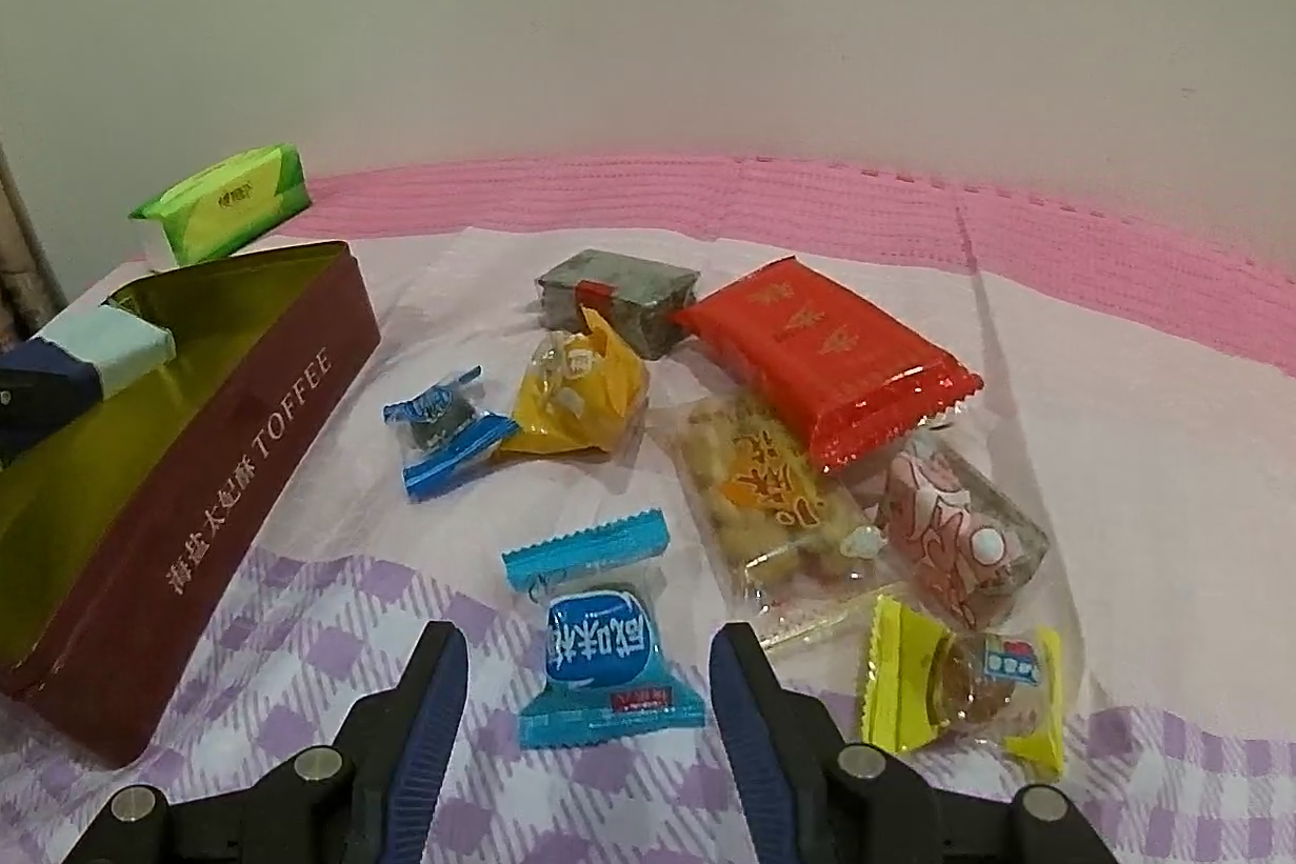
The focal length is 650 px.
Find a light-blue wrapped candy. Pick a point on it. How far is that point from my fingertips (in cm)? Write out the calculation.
Where the fingertips would meet: pixel (593, 651), depth ≈ 12.9 cm
Light-blue wrapped candy: pixel (602, 656), depth ≈ 14.4 cm
Ahead = object depth − fingertip depth = 14.4 − 12.9 = 1.5 cm
Right of the fingertips ≈ 0.2 cm
Down from the fingertips ≈ 0.5 cm
Straight-line distance = √(ahead² + right² + down²) = √(1.5² + 0.2² + 0.5²) = 1.6 cm
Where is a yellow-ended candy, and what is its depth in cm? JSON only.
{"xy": [975, 675], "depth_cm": 12.6}
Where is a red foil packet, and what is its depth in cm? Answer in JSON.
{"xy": [828, 360], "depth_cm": 19.1}
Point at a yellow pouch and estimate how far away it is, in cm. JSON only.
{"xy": [578, 388], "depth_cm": 20.1}
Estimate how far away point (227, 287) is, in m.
0.301
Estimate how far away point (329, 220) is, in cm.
44.2
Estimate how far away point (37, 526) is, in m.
0.218
